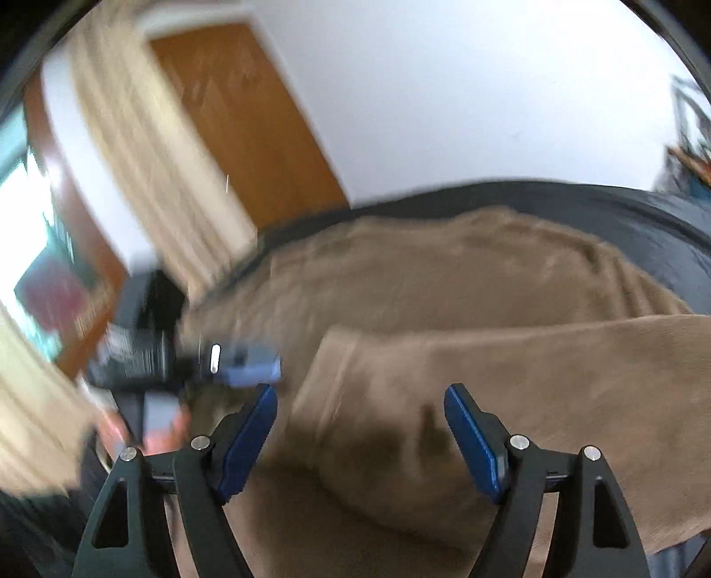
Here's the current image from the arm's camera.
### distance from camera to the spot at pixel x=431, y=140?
133.1 centimetres.

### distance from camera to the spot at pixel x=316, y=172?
162.0 centimetres.

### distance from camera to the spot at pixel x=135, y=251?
86.0 centimetres.

